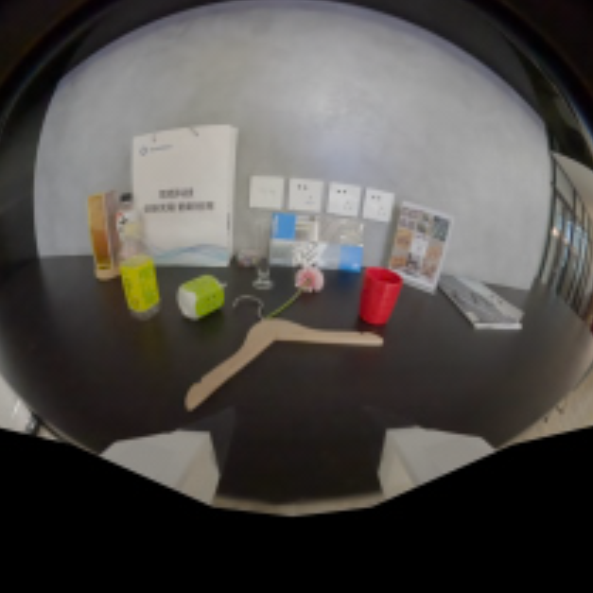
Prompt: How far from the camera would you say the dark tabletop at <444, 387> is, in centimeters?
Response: 30.8 cm

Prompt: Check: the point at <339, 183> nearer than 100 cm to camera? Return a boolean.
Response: True

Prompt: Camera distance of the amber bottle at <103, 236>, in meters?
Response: 0.470 m

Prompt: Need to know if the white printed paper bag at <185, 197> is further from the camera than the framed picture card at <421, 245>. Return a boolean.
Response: False

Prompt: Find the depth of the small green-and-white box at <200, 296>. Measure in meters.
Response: 0.388 m

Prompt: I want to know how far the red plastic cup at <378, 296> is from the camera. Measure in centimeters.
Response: 41.2 cm

